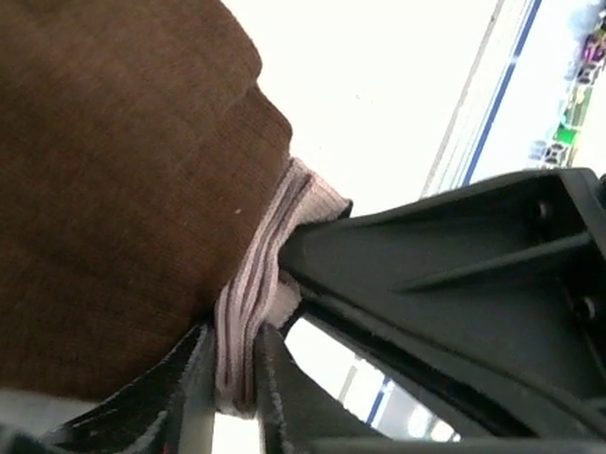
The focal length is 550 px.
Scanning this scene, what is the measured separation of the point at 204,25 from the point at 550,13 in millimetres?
424

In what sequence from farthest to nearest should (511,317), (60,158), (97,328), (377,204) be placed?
(377,204) > (511,317) > (97,328) > (60,158)

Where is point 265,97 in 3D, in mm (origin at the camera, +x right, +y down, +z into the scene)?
(-9, -32, 139)

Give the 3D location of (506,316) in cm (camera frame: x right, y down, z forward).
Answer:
(5.0, 2.2, 13.7)

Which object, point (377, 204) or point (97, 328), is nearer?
point (97, 328)

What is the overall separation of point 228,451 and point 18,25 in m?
0.162

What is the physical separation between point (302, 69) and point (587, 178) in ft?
0.263

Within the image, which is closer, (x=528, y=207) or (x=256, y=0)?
(x=256, y=0)

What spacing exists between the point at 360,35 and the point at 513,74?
24.6cm

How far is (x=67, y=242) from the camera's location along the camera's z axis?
0.097m

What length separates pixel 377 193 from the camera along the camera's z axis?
24.7 centimetres

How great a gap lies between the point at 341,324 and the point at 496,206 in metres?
0.053

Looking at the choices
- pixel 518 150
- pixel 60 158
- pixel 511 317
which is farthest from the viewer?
pixel 518 150

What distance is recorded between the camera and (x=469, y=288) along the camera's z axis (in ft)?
0.464

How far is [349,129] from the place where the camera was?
19.7 centimetres

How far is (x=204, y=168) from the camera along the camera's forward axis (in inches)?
4.93

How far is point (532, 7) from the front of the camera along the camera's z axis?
38.5cm

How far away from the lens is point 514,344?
132mm

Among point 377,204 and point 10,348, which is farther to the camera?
point 377,204

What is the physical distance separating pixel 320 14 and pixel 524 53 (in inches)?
11.68

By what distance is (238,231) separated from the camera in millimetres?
140

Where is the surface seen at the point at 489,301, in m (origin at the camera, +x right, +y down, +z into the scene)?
(0.046, 0.019, 0.140)

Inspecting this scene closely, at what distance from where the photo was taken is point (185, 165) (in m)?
0.118
